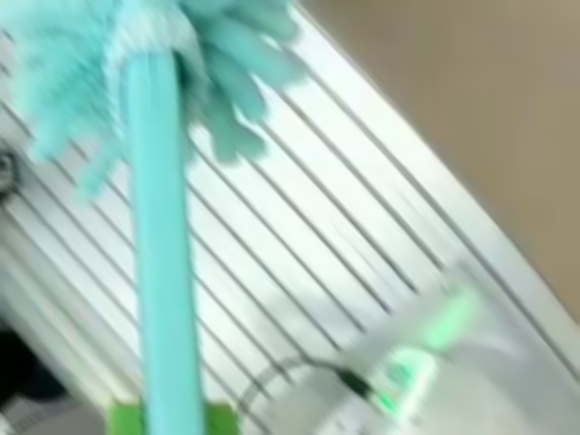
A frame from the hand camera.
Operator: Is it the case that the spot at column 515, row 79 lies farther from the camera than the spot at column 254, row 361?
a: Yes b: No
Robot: b
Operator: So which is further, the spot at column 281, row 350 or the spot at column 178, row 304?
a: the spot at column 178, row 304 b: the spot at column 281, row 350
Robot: b
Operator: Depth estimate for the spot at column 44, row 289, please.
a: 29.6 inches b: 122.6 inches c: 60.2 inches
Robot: a
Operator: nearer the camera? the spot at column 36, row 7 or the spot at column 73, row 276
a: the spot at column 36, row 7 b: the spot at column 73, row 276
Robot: a
